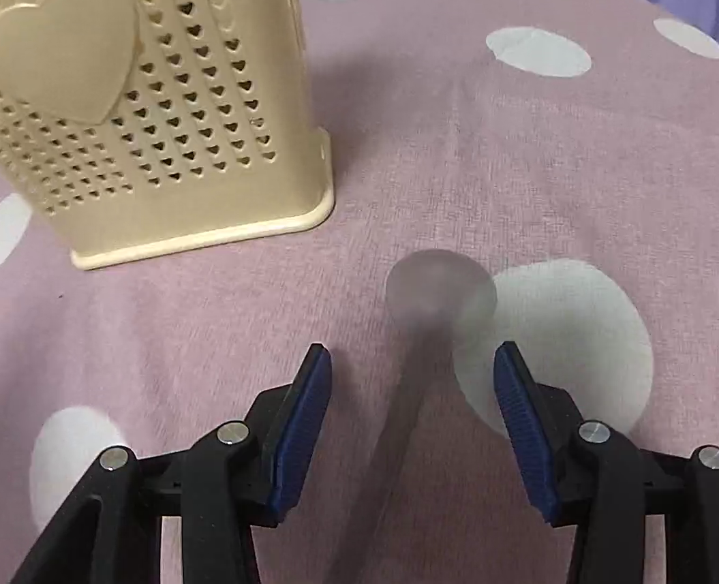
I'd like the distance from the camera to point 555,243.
About 14.4 cm.
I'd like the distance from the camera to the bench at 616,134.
About 17.0 cm.
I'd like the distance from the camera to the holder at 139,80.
About 9.7 cm.
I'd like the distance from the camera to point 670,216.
About 14.3 cm.
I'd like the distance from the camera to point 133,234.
About 15.7 cm.
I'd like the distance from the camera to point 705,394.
About 10.5 cm.
